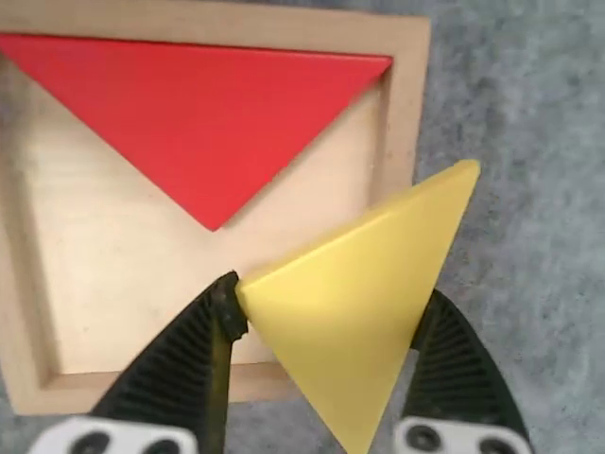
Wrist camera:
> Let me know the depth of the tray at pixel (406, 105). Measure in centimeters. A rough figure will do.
13 cm
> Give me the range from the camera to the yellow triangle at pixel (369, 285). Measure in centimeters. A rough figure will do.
11 cm
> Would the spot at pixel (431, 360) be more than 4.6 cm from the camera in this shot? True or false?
True
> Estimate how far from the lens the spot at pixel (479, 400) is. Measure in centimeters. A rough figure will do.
8 cm
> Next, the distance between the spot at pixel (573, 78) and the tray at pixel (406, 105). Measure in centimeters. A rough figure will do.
7 cm
